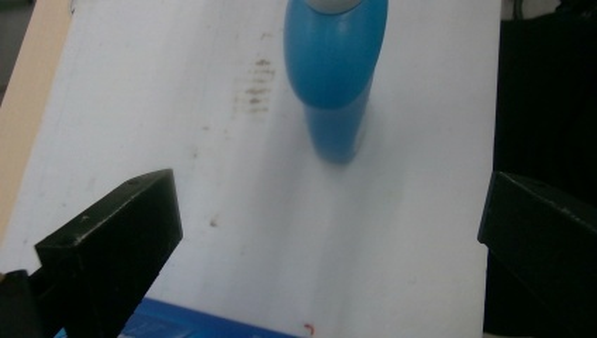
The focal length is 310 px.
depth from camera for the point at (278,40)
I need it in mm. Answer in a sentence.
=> Looking through the camera, the point at (278,40) is about 340 mm away.
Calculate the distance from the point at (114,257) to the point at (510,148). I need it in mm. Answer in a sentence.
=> The distance separating the point at (114,257) and the point at (510,148) is roughly 403 mm.
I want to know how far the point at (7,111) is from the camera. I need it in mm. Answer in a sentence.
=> From the lens, the point at (7,111) is about 390 mm away.
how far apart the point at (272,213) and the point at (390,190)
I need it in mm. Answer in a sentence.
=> The straight-line distance between the point at (272,213) and the point at (390,190) is 116 mm.
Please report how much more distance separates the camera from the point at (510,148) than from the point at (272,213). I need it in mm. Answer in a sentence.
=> The depth of the point at (510,148) exceeds that of the point at (272,213) by 46 mm.
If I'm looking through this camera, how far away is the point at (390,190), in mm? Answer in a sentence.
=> The distance between the lens and the point at (390,190) is 290 mm.
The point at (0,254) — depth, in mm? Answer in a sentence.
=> The distance between the lens and the point at (0,254) is 342 mm.
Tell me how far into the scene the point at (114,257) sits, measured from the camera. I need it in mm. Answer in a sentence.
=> As far as I can tell, the point at (114,257) is 68 mm from the camera.
